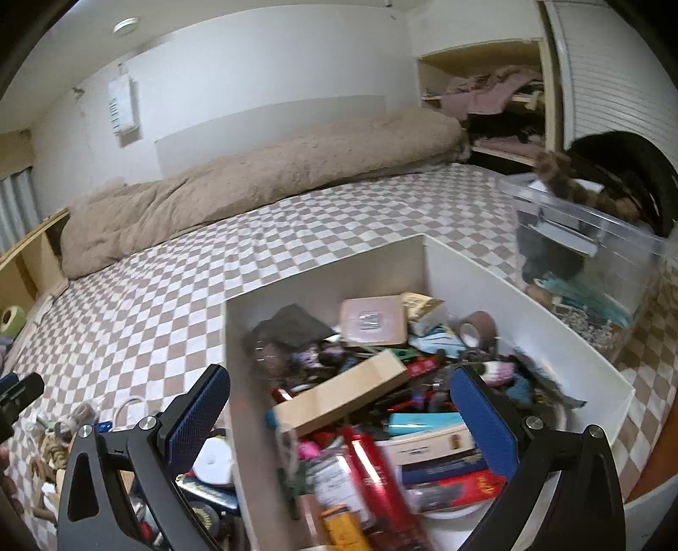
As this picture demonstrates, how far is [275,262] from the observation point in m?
0.553

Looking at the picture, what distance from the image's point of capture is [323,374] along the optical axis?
0.241m

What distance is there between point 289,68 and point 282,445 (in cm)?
135.2

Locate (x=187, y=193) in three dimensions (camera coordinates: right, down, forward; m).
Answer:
(-0.579, -0.324, 0.854)

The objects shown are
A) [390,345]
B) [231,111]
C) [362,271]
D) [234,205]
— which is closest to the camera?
[390,345]

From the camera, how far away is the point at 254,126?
1.022 metres

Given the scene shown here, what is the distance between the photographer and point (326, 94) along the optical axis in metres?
1.049

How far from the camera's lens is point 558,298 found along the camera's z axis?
0.254 metres

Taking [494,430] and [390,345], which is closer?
[494,430]

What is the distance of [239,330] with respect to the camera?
27.9 cm

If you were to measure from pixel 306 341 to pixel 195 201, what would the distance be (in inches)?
33.02

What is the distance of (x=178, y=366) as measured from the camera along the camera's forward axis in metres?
0.334

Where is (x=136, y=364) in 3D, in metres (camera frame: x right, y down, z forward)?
(-0.359, 0.150, 0.340)

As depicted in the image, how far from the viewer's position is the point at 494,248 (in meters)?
0.471

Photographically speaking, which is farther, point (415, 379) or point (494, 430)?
point (415, 379)

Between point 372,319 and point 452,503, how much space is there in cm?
20.6

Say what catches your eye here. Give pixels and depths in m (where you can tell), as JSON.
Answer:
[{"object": "clear plastic bin", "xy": [594, 271]}, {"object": "crowded box", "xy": [551, 335], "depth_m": 0.167}, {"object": "open closet shelf", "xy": [487, 54]}]

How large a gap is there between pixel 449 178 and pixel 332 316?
83.7 centimetres
